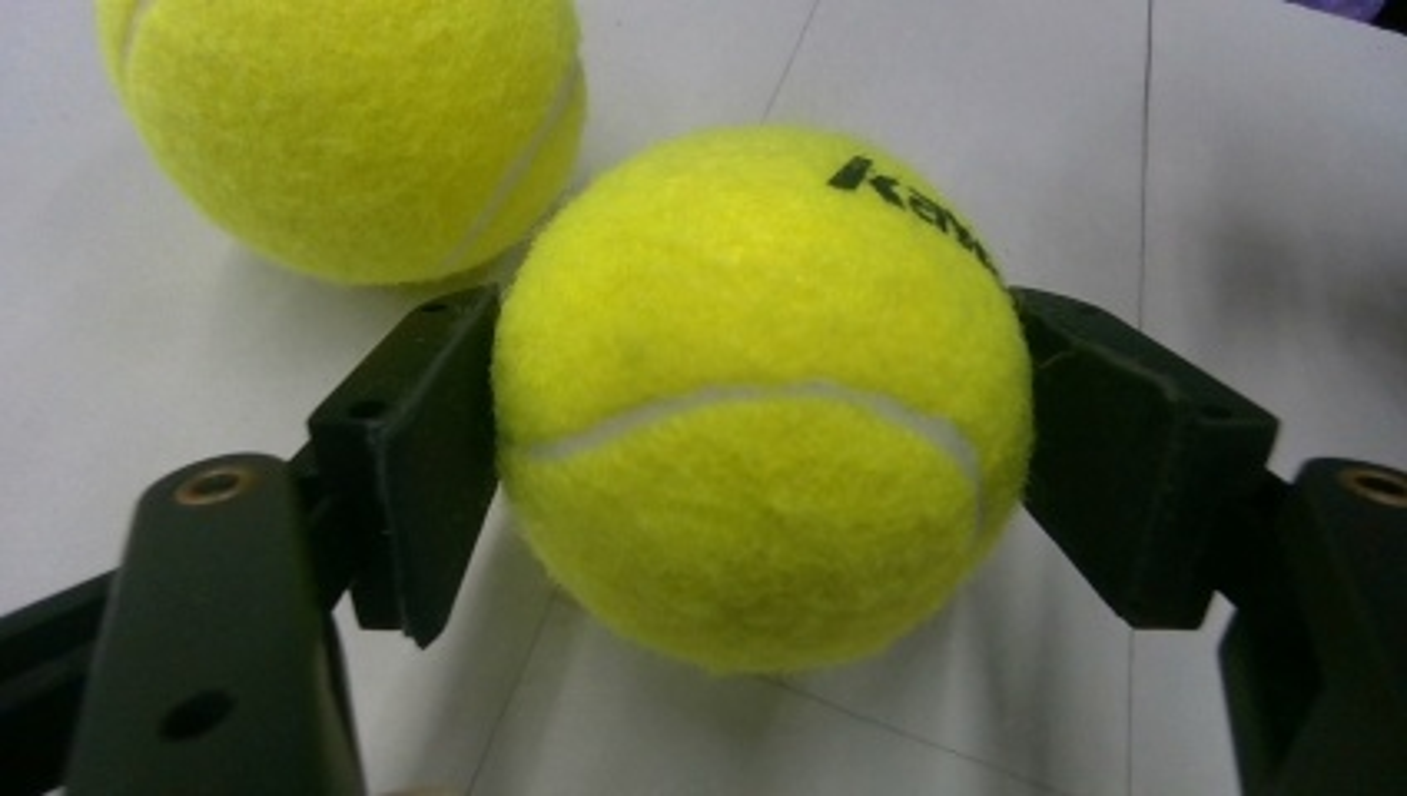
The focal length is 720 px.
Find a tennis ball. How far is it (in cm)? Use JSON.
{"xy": [764, 363], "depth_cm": 5.9}
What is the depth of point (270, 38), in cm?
8.3
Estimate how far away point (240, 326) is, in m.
0.126
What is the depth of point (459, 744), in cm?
10.0
